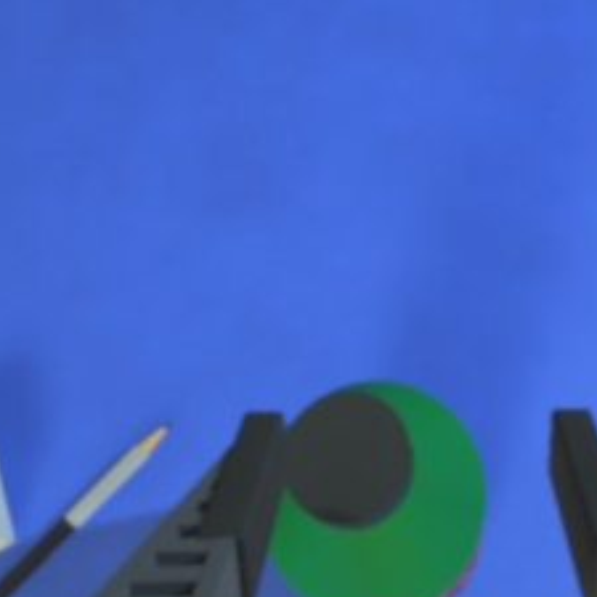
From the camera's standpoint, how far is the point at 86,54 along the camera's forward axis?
1.599ft

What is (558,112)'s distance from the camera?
40.1 cm

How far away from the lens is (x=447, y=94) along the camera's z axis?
422mm

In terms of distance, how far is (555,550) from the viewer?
317mm

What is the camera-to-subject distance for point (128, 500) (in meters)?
0.368

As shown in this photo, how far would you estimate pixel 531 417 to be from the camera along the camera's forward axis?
0.340 metres
